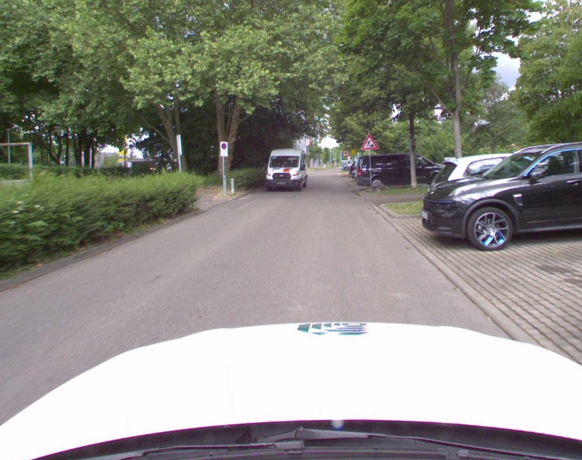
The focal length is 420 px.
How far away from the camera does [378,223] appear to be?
34.7ft

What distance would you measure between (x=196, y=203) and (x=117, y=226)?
4.90 meters

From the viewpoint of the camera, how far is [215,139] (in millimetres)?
30527

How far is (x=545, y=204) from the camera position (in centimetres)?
657

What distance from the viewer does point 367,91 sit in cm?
1633

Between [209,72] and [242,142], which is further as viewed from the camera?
[242,142]

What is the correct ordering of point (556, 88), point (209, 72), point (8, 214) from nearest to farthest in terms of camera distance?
1. point (8, 214)
2. point (209, 72)
3. point (556, 88)

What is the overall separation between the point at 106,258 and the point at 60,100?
25.6 m

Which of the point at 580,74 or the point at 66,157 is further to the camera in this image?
the point at 66,157

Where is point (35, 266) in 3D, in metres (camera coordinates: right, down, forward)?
(-3.69, 0.47, 6.70)

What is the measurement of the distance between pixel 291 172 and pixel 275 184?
111 cm

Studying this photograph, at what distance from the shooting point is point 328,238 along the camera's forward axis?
8.86m

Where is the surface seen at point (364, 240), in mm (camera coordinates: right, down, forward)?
(1471, 184, 8371)

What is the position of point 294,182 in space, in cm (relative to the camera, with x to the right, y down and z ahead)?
(28, -267, 2371)

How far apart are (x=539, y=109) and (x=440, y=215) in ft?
124

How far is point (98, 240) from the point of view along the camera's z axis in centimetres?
855

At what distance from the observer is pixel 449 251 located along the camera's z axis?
22.6 ft

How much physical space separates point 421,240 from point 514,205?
1.88 meters

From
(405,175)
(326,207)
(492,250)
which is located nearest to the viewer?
(492,250)

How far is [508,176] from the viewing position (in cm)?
676

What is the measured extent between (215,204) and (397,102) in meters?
9.15

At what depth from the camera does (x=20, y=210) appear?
6049 mm

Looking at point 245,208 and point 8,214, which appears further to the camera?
point 245,208
